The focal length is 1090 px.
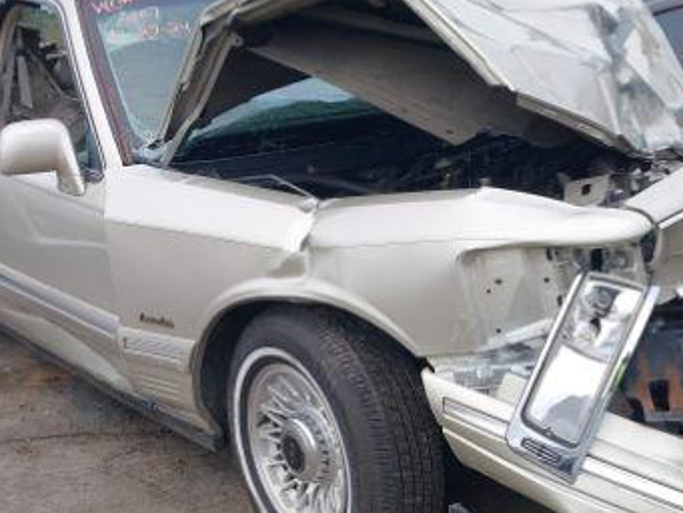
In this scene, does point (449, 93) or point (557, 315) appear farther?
point (449, 93)

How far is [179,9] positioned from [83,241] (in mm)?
973

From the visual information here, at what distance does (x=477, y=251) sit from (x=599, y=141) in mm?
566

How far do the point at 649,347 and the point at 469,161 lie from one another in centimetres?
111

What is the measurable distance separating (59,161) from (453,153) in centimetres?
126

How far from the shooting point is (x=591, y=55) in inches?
122

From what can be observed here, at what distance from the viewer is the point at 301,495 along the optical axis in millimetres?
3268

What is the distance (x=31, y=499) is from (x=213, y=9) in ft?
6.22

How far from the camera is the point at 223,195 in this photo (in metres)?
3.23

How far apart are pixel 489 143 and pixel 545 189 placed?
32cm

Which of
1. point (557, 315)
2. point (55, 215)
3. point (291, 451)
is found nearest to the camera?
point (557, 315)

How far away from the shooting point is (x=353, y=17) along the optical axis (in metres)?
3.21

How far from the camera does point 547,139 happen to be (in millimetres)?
3188

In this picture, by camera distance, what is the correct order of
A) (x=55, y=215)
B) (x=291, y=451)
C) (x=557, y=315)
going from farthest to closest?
(x=55, y=215)
(x=291, y=451)
(x=557, y=315)

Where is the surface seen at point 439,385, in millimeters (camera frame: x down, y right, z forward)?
(316, 240, 2655)

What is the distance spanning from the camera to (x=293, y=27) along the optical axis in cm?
331

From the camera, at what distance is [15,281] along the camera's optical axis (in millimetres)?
4231

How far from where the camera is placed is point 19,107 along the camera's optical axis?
14.5ft

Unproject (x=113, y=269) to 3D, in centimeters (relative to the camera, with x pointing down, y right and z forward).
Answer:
(4, -72, 353)

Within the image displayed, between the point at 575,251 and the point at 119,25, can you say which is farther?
the point at 119,25

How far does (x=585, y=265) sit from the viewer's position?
2588 millimetres

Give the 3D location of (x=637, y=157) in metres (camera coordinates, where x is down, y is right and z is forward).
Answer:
(-0.28, 0.83, 3.03)

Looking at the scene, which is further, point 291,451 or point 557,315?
point 291,451
